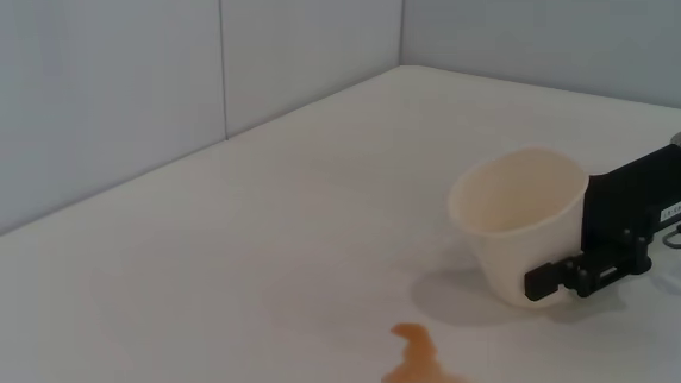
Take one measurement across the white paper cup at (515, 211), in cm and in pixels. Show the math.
Physical size ≈ 9.7 cm
Endpoints: (506, 301), (522, 150)
Apparent size = √((522 − 506)² + (301 − 150)²) = 152 px
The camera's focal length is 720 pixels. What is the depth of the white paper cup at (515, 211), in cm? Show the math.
Distance from the camera = focal length × physical size ÷ apparent size = 720 × 9.7 ÷ 152 = 45.9 cm
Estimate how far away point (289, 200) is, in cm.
57.6
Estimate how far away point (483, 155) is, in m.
0.69
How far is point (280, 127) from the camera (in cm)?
72.6
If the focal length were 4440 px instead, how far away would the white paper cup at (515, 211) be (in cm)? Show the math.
Distance from the camera = focal length × physical size ÷ apparent size = 4440 × 9.7 ÷ 152 = 283.3 cm
